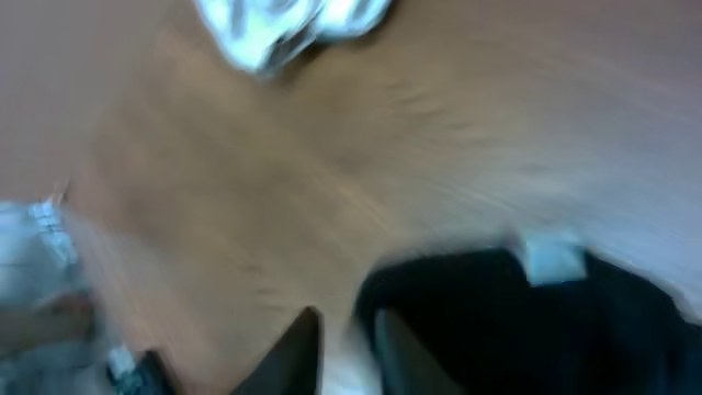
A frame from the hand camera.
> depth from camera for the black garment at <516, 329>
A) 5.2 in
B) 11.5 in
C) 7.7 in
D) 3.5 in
B) 11.5 in
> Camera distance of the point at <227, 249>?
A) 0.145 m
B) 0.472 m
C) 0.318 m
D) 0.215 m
B) 0.472 m
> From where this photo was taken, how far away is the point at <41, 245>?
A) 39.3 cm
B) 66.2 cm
B) 66.2 cm
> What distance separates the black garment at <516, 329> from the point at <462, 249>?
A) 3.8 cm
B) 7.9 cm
B) 7.9 cm
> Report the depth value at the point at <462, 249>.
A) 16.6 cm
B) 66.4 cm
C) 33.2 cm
C) 33.2 cm
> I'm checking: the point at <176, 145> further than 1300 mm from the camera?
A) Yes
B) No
B) No
